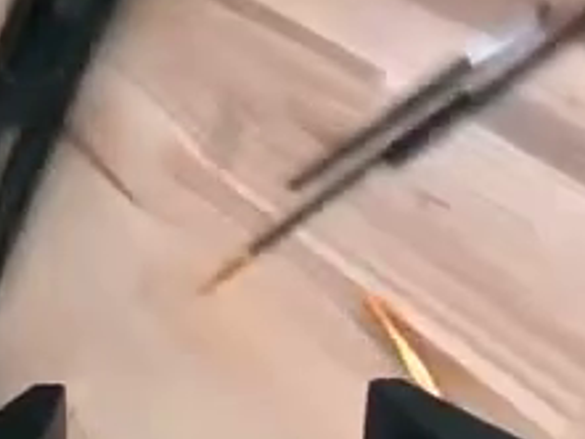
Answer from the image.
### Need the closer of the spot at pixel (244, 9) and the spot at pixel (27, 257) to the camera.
the spot at pixel (244, 9)

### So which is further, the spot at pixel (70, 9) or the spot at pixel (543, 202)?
the spot at pixel (70, 9)

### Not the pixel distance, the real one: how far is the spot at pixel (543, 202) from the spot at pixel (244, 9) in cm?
about 18.2cm

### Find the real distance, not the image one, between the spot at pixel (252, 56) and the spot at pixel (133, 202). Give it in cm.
about 10.8cm

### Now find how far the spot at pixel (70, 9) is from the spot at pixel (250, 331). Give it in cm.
about 21.6cm

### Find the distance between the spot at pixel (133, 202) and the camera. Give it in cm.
about 48.4cm

